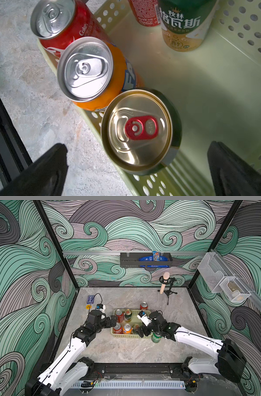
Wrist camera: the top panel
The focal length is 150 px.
Before approaching the dark green-gold can at pixel (x=138, y=129), the arm must first move 0.3 cm left and 1.4 cm up.
To be level with the dark green-gold can at pixel (x=138, y=129), the gripper must still advance 2.3 cm.
